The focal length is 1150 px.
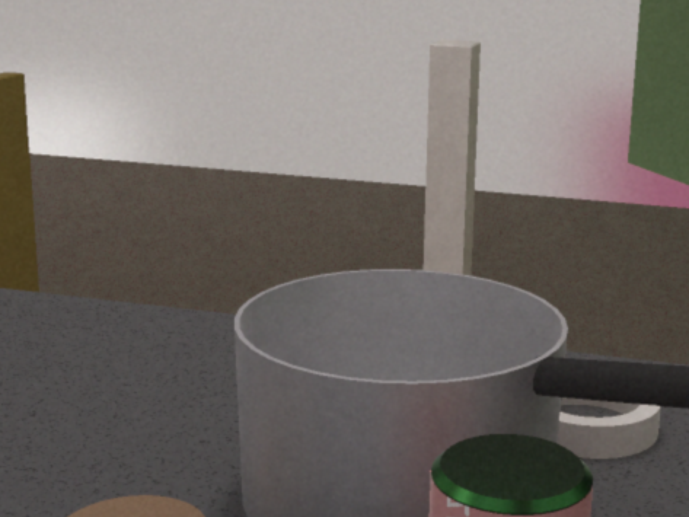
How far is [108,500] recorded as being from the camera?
0.711 m

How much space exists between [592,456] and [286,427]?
24.3 cm

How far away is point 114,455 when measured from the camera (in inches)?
30.63

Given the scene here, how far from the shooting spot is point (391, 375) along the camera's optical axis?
2.652 ft

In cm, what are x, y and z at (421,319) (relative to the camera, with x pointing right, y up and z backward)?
(5.3, -4.2, -79.5)

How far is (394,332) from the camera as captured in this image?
2.625ft

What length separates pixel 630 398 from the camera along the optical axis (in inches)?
23.43

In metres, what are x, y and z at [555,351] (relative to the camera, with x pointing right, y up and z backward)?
(0.120, -0.053, -0.646)

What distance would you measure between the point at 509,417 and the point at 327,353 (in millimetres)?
196

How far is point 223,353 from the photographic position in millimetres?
954

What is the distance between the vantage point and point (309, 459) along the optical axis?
24.84 inches

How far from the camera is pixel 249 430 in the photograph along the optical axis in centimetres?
66.9

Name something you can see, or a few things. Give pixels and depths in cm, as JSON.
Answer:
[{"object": "pot", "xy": [385, 437], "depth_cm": 61.1}]
